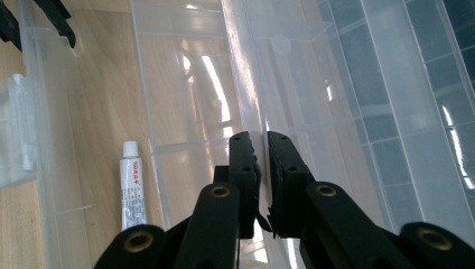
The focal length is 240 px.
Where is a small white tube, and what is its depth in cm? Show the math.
Pixel: (133, 186)
Edges: (121, 185), (142, 185)
Size in pixels = 142 − 121 = 21 px
Actual size ≈ 1.9 cm
Distance = focal length × actual size ÷ size in pixels = 240 × 1.9 ÷ 21 = 21.7 cm
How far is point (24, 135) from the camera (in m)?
0.15
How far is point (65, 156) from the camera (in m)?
0.23
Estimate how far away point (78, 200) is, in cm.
23.2
